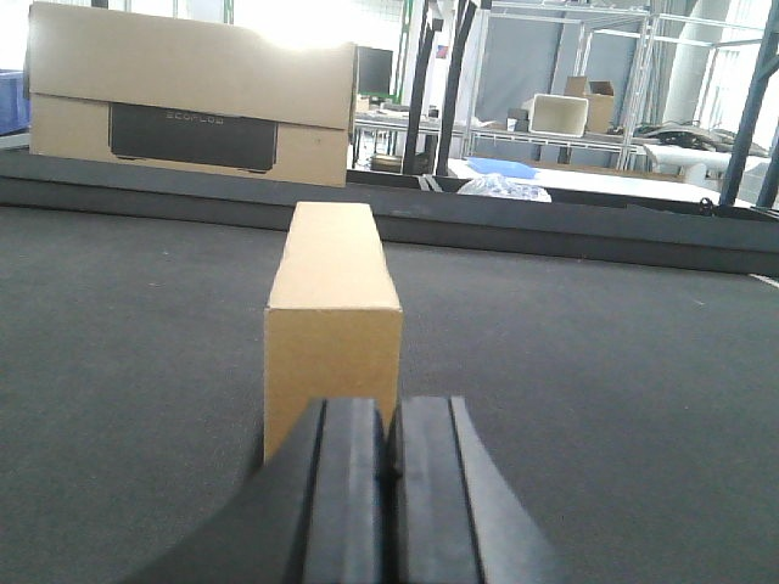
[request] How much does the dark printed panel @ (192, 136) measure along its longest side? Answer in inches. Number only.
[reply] 9.7
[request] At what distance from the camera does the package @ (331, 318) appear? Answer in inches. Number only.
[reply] 9.0
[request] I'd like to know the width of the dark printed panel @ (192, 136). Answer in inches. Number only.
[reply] 3.0
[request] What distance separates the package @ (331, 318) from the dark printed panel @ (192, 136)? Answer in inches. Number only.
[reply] 30.9
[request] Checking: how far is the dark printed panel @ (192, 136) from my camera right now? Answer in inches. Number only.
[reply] 36.7
